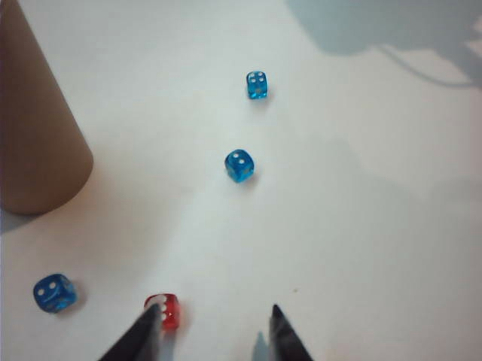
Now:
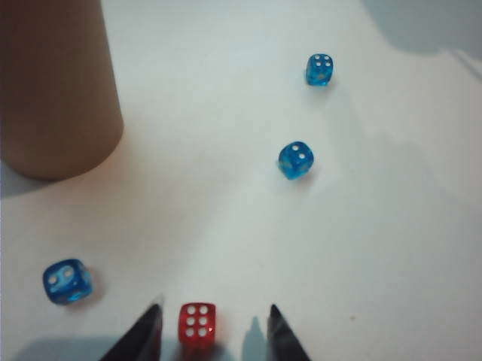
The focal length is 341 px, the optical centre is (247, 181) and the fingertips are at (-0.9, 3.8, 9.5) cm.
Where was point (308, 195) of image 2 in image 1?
[253, 195]
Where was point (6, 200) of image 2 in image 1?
[4, 235]
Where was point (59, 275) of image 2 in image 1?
[46, 288]
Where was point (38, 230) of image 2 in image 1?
[30, 255]
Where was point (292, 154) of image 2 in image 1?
[234, 161]
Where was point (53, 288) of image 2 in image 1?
[42, 299]
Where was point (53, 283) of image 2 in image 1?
[41, 295]
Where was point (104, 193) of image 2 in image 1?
[81, 218]
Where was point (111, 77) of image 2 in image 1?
[74, 122]
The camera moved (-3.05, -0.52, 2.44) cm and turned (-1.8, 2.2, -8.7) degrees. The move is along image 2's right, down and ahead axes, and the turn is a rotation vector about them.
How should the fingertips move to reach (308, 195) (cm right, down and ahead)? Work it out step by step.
In image 1: (253, 195)
Lens distortion: small
With the camera's turn undone = (253, 195) rotated by (1.8, -2.2, 8.7) degrees = (239, 184)
Disparity in x = 239 - 308 = -69 px
Pixels from centre = 239 - 247 = -8 px
Depth = (focal length * move right - pixels from centre * move ahead) / disparity = (341 * (-3.05) - (-8) * 2.44) / (-69) = (-1040.05 - (-19.52)) / (-69) = -1020.53 / (-69) = 14.8 cm
Right of the camera = (x - centre x) * depth / focal length = (308 - 247) * 14.8 / 341 = 2.6 cm
Down from the camera = (y - centre y) * depth / focal length = (195 - 181) * 14.8 / 341 = 0.6 cm
From the fingertips = (right, down, depth) - fingertips = (2.6, 0.6, 14.8) - (-0.9, 3.8, 9.5) = (3.5, -3.2, 5.3) cm
Between the fingers? no
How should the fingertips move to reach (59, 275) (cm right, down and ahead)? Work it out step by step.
In image 1: (46, 288)
Lens distortion: small
With the camera's turn undone = (46, 288) rotated by (1.8, -2.2, 8.7) degrees = (16, 246)
Disparity in x = 16 - 59 = -43 px
Pixels from centre = 16 - 247 = -231 px
Depth = (focal length * move right - pixels from centre * move ahead) / disparity = (341 * (-3.05) - (-231) * 2.44) / (-43) = (-1040.05 - (-563.64)) / (-43) = -476.41 / (-43) = 11.1 cm
Right of the camera = (x - centre x) * depth / focal length = (59 - 247) * 11.1 / 341 = -6.1 cm
Down from the camera = (y - centre y) * depth / focal length = (275 - 181) * 11.1 / 341 = 3.1 cm
From the fingertips = (right, down, depth) - fingertips = (-6.1, 3.1, 11.1) - (-0.9, 3.8, 9.5) = (-5.2, -0.7, 1.6) cm
Between the fingers? no
